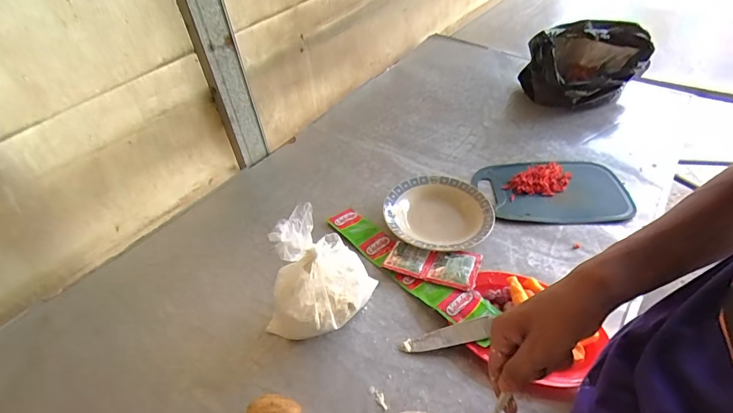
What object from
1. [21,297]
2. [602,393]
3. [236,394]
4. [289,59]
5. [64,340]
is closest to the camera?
[602,393]

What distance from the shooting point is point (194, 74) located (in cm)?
73.4

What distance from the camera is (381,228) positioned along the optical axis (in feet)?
2.44

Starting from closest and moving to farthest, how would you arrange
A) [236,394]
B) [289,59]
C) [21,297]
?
[236,394], [21,297], [289,59]

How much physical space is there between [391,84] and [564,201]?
0.61 meters

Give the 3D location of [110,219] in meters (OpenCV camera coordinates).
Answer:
(-0.479, 0.024, 0.727)

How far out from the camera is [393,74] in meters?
1.19

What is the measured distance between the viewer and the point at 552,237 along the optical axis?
0.73 m

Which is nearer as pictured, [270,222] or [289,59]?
[270,222]

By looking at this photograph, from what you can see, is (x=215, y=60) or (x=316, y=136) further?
(x=316, y=136)

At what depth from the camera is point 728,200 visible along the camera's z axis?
345 mm

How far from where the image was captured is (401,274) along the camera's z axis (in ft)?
2.13

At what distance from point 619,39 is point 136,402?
4.163ft

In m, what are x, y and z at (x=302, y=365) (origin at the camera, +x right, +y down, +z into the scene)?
(-0.090, 0.225, 0.551)

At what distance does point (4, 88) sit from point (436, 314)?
690 mm

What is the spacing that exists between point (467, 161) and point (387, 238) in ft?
1.03

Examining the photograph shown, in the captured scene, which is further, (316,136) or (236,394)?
(316,136)

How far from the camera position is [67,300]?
2.069 ft

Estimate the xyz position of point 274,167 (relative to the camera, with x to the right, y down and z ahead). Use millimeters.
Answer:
(-209, -89, 883)

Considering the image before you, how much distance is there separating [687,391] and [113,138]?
0.81m

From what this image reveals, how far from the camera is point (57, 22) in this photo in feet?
1.80

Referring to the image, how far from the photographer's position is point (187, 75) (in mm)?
724

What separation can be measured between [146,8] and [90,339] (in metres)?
0.52
